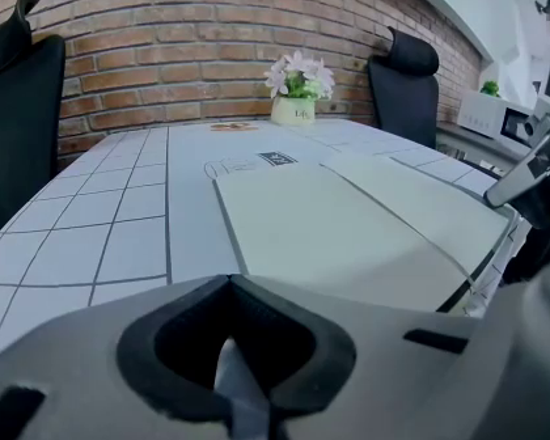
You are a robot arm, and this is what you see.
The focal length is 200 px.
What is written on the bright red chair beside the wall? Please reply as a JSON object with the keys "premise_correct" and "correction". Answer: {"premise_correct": false, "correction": "The chairs in view are black, not bright red, and no writing can be seen on them."}
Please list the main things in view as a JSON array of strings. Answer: ["table with a grid-patterned surface", "potted flowers", "black chairs", "wall", "pale folder-like object", "white microwave", "gripper"]
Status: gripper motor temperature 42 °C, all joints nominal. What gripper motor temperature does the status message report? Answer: The reported gripper motor temperature is 42 °C.
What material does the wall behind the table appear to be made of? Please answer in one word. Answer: Brick
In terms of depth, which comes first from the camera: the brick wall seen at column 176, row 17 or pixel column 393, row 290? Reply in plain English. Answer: Going with pixel column 393, row 290.
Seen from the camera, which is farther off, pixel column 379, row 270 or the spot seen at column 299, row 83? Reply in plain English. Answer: That's the spot seen at column 299, row 83.
